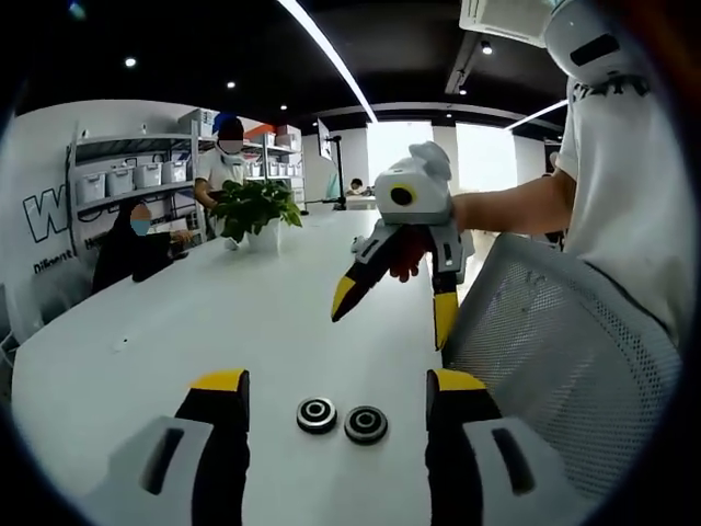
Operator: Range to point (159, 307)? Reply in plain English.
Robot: Seen from the camera, point (159, 307) lies at a depth of 18.2 in.
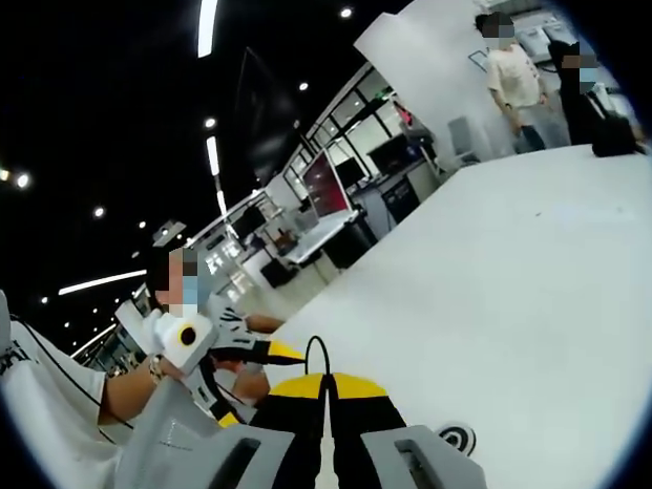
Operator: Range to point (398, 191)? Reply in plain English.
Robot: Seen from the camera, point (398, 191) lies at a depth of 79.0 in.
